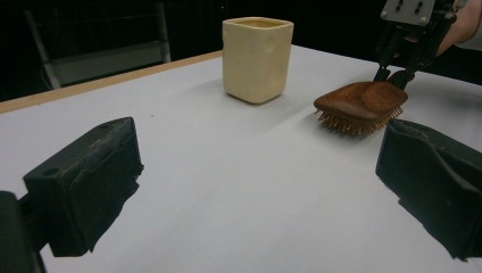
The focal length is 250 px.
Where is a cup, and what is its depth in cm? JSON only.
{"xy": [256, 36], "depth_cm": 31.4}
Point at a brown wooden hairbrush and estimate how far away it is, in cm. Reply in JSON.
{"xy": [358, 107], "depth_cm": 29.5}
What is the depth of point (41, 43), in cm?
128.3
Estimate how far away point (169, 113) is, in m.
0.347
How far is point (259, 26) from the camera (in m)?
0.388
